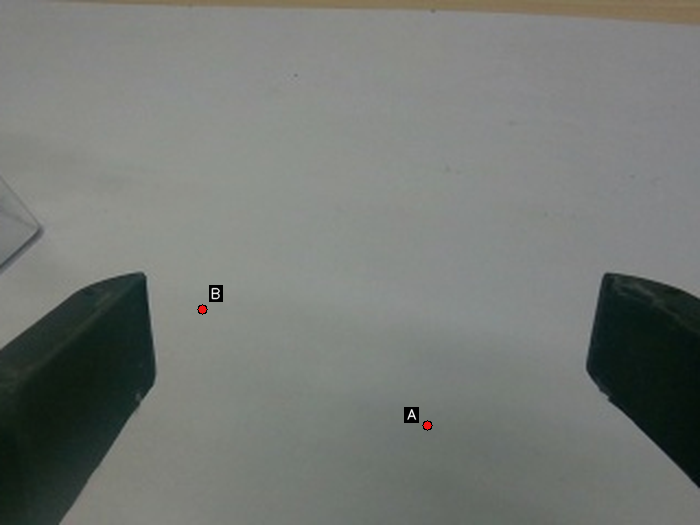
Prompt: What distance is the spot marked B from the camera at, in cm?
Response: About 20.0 centimetres

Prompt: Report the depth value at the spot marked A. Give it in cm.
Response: About 16.6 centimetres

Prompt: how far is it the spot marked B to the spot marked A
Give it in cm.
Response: About 10.3 centimetres

